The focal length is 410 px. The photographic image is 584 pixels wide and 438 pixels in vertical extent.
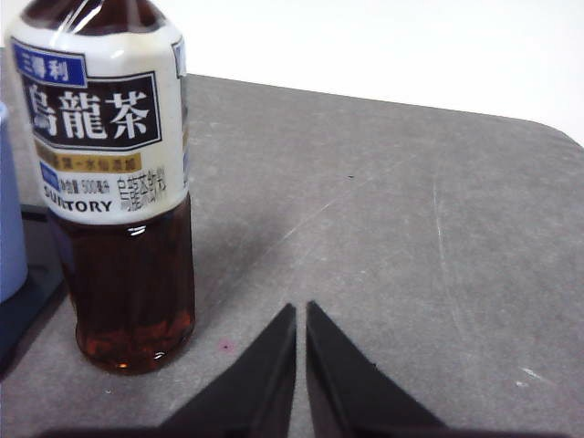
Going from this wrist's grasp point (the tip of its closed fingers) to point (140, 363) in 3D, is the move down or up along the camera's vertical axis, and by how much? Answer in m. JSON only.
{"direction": "down", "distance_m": 0.049}

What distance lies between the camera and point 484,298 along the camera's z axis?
1.033 feet

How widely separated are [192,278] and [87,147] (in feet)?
0.33

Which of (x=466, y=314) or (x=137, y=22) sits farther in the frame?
(x=466, y=314)

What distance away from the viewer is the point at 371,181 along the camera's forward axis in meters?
0.45

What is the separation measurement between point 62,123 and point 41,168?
2.8 cm

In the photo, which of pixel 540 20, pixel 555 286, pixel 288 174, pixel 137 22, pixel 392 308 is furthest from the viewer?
pixel 540 20

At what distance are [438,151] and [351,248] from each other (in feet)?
0.89

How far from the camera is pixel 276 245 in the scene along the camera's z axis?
0.34m

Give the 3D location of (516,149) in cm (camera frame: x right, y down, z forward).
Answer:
(31.1, -9.8, 59.1)

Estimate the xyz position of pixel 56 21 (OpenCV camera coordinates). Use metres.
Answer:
(-0.079, -0.064, 0.135)

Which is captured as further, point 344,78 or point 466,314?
point 344,78

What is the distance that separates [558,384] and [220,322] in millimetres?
217

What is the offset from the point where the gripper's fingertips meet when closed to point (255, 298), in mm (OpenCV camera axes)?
(-31, 27, 162)

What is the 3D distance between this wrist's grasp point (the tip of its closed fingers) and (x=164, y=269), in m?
0.10

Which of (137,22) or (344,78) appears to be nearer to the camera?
(137,22)

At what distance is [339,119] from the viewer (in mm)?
593

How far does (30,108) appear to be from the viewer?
0.15 meters

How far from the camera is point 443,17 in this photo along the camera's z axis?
0.61 metres

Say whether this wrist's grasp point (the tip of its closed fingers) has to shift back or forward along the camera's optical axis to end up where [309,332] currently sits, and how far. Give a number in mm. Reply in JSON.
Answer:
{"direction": "back", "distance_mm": 22}

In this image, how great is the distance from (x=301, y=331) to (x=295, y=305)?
0.93 inches

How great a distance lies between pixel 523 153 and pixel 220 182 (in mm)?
429

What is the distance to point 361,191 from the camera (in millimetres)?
427

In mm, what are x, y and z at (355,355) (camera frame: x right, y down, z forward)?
(12, 30, 89)

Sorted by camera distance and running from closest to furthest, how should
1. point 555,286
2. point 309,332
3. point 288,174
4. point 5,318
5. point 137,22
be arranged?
point 309,332
point 137,22
point 5,318
point 555,286
point 288,174

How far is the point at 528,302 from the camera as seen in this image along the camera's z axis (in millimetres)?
318

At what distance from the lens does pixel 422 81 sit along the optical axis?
2.182ft
